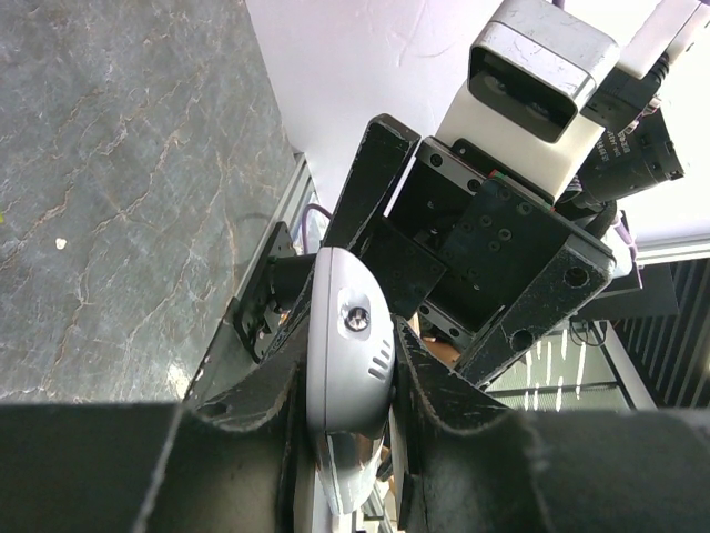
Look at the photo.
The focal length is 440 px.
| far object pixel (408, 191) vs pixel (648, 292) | Pixel (648, 292) |
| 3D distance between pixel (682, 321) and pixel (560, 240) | 149.6 inches |
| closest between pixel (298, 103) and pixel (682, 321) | Pixel (298, 103) |
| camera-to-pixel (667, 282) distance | 35.4 inches |
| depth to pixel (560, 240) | 6.8 inches |
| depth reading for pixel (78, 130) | 10.4 inches |
